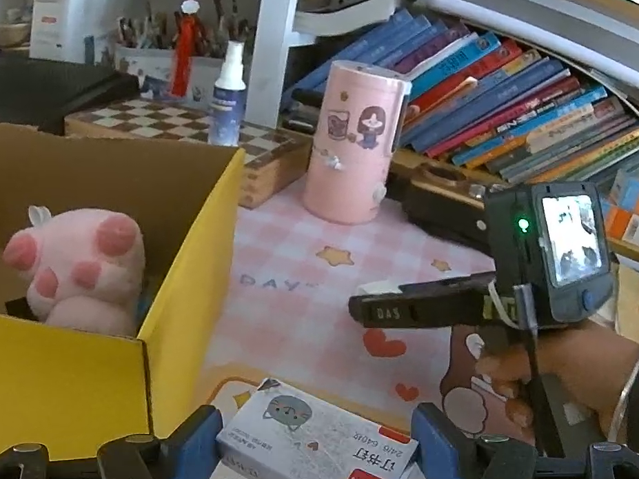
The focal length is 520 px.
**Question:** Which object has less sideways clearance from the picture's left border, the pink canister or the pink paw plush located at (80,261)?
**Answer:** the pink paw plush

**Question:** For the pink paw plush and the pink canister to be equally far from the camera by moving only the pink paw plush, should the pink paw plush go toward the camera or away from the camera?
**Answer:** away from the camera

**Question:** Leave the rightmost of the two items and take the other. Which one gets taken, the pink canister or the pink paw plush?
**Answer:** the pink paw plush

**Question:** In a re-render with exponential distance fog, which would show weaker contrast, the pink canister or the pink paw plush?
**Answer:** the pink canister

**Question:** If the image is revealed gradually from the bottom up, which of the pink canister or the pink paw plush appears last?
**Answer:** the pink canister

